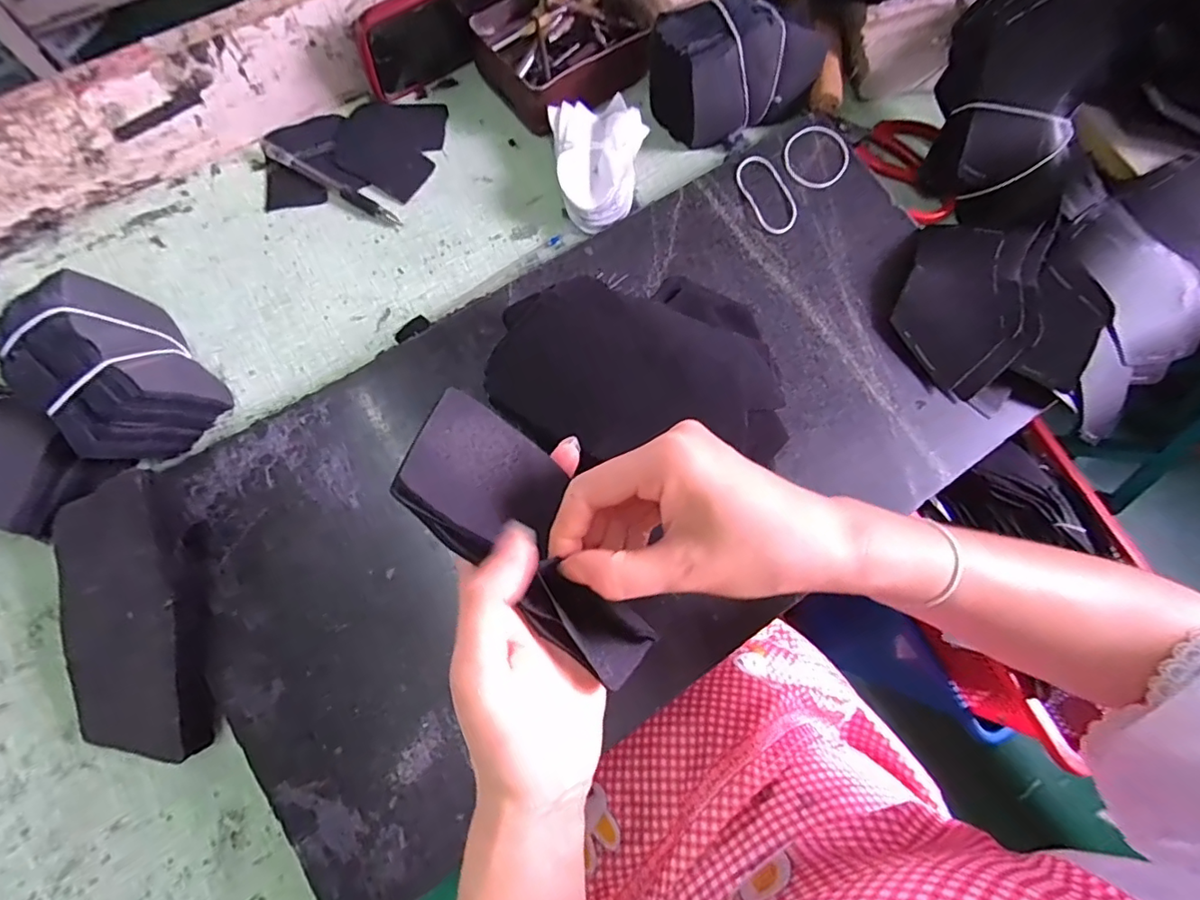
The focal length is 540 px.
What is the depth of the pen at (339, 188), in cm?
42.3
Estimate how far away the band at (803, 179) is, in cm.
43.6
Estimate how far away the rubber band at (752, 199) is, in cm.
42.4
